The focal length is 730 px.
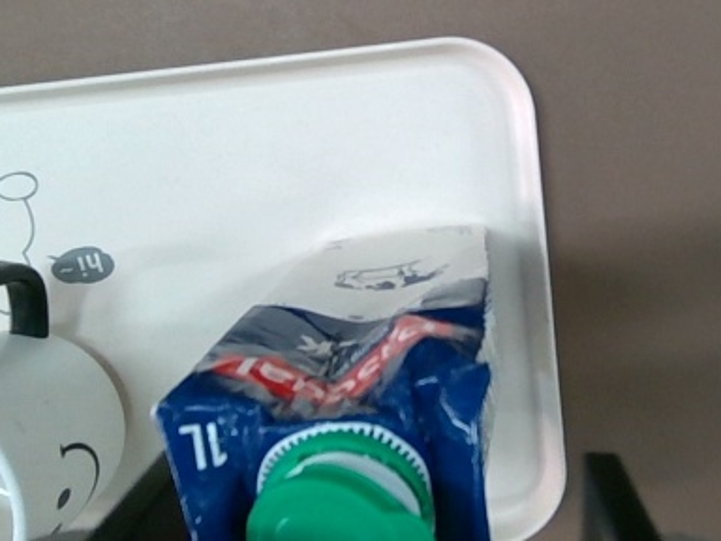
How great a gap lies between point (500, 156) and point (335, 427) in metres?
0.191

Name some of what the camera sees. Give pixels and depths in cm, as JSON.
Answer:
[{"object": "carton", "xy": [348, 474], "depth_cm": 12.0}]

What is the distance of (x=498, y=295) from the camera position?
0.992ft

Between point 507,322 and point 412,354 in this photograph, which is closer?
point 412,354

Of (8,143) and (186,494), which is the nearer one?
(186,494)

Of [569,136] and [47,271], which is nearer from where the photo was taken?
[569,136]

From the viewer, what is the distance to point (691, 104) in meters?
0.285

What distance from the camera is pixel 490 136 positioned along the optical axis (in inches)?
11.53

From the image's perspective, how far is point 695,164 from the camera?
0.289 m

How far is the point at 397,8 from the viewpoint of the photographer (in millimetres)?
295

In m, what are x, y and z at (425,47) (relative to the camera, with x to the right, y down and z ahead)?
(0.027, -0.091, 0.290)

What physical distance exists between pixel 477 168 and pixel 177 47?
0.137 m

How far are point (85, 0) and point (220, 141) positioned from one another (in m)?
0.082

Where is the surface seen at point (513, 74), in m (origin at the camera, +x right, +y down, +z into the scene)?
(0.062, -0.080, 0.286)

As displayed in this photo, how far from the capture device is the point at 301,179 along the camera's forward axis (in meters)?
0.312

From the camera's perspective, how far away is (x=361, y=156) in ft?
1.004

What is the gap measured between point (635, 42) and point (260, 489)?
0.240 m

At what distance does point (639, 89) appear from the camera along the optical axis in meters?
0.287
